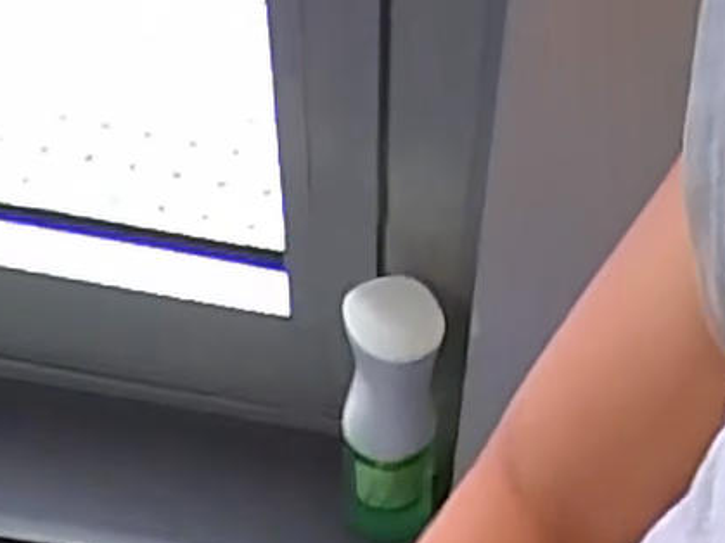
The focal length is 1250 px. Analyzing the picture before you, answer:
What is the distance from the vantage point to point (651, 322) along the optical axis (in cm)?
30.9

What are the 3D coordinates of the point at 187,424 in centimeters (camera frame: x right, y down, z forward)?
(-10.9, 9.6, 79.5)

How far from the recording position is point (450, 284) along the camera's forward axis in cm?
66.0

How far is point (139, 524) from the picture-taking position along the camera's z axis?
0.744m

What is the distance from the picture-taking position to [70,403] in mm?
802

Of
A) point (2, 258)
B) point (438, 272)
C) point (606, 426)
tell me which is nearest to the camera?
point (606, 426)

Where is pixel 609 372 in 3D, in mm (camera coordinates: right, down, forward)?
(66, 27, 327)

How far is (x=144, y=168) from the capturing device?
1.104m

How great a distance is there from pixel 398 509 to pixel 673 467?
42.9 centimetres

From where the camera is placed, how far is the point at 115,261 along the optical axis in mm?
726

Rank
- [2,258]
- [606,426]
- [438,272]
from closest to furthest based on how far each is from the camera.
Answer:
1. [606,426]
2. [438,272]
3. [2,258]

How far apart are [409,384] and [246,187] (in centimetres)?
47.6

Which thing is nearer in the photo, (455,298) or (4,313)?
(455,298)

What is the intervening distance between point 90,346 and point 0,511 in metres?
0.109

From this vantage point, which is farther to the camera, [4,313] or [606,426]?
[4,313]

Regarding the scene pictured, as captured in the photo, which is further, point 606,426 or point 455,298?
point 455,298

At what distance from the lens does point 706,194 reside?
0.257 m

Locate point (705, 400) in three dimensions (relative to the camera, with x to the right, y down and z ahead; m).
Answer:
(0.079, 0.030, 0.282)

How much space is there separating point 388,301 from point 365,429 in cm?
8.1

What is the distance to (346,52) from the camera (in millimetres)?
596

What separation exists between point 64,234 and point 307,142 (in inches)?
6.90

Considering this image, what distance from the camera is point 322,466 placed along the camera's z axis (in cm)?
77.1

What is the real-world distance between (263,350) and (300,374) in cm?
3.0
